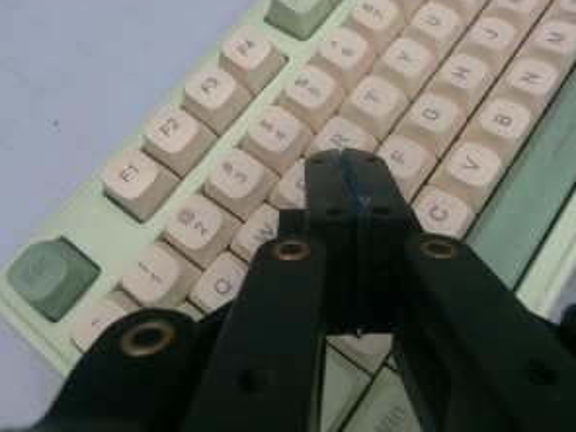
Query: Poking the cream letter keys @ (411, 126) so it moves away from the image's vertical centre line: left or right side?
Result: Left.
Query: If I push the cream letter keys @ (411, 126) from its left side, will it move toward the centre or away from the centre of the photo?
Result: Away from the centre.
